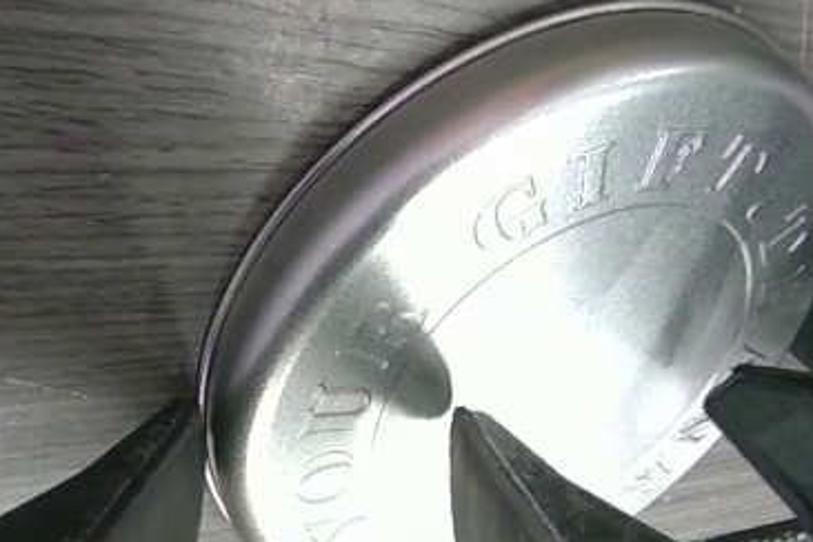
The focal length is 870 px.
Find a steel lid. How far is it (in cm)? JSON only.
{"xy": [580, 225], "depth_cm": 13.9}
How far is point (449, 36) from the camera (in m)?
0.125
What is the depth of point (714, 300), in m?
0.169
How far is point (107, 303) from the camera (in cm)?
12.8
